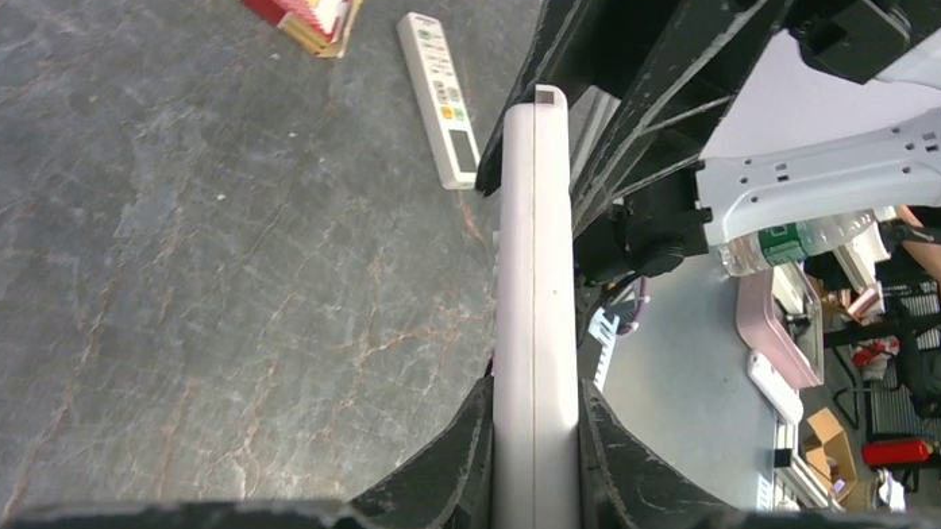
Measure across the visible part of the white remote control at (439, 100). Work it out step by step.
Physical size ~ 4.1 cm
Edges: (418, 106), (463, 94)
Apparent size = sqrt((463 - 418)**2 + (106 - 94)**2) = 47 px
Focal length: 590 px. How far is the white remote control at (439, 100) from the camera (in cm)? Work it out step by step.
Distance from the camera = focal length * physical size / apparent size = 590 * 4.1 / 47 = 51.5 cm
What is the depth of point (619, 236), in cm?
54.0
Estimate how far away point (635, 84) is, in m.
0.163
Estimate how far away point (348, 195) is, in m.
0.414
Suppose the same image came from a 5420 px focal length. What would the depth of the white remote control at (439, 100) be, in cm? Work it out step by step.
Distance from the camera = focal length * physical size / apparent size = 5420 * 4.1 / 47 = 472.8 cm
